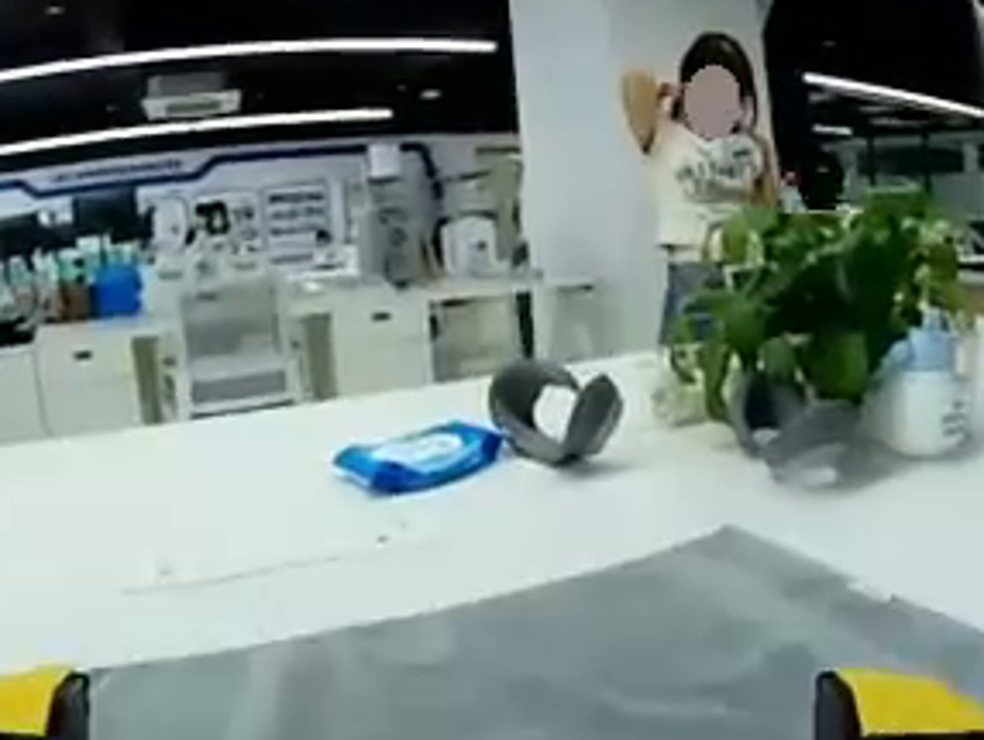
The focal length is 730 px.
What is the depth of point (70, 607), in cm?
49.6
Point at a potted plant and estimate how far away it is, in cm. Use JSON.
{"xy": [817, 294], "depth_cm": 72.3}
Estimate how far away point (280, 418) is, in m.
1.108
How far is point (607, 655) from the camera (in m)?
0.423
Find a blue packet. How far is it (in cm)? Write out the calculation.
Pixel: (418, 459)
Opposite edges: (352, 476), (499, 441)
Span in the image = √((499 - 352)² + (476 - 441)²) = 151 px
True span ≈ 17.4 cm
Distance from the camera = focal length × true span / span in the image = 730 × 17.4 / 151 = 84.1 cm
